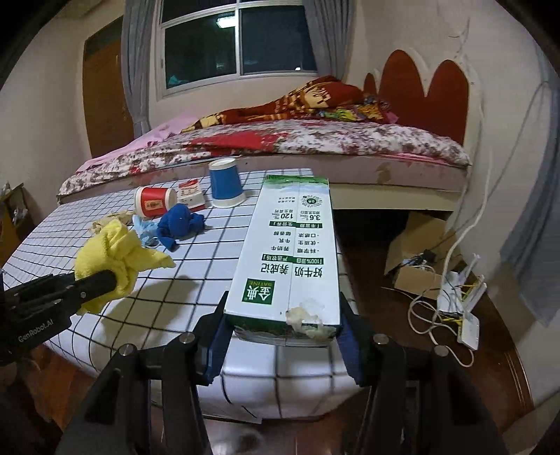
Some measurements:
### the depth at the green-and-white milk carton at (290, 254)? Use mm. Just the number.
110

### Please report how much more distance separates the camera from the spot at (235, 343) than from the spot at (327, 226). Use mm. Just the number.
48

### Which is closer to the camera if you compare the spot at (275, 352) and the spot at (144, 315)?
spot at (275, 352)

